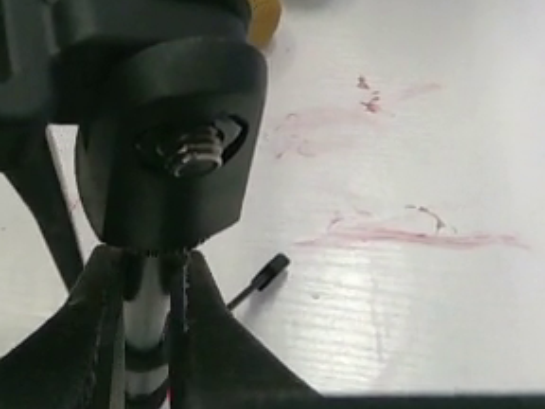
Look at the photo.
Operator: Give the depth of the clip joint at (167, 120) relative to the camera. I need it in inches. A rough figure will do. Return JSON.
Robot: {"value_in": 4}
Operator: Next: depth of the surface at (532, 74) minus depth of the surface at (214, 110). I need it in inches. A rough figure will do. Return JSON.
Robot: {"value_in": 13}
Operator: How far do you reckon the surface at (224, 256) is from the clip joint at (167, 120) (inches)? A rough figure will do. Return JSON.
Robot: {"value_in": 11}
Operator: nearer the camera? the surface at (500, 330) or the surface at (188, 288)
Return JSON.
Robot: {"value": "surface at (188, 288)"}
